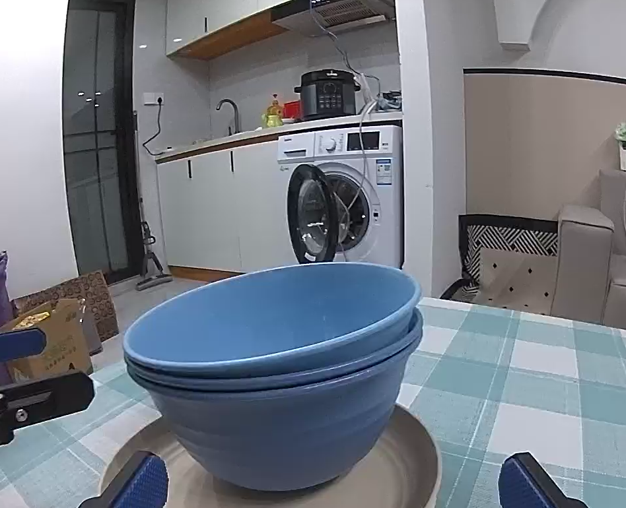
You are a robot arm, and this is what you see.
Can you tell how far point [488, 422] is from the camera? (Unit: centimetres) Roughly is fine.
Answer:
Approximately 28 cm.
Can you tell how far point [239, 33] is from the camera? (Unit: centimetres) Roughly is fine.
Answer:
Approximately 245 cm.
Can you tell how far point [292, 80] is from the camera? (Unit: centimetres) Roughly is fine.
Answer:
Approximately 256 cm.
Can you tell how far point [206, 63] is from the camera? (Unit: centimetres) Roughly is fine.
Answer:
Approximately 295 cm.
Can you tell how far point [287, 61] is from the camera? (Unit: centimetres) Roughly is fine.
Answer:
Approximately 255 cm.
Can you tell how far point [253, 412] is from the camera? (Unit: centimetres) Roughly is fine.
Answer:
Approximately 15 cm.
